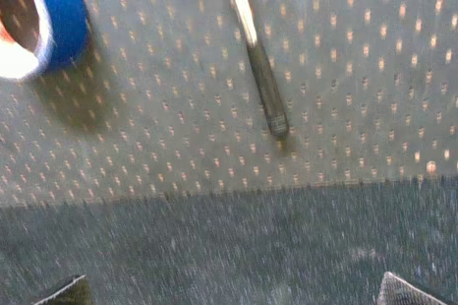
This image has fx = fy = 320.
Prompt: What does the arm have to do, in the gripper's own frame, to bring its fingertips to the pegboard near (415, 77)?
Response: 14.6 cm to the right, 2.3 cm up and 20.6 cm forward.

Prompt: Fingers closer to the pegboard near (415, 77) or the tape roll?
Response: The pegboard.

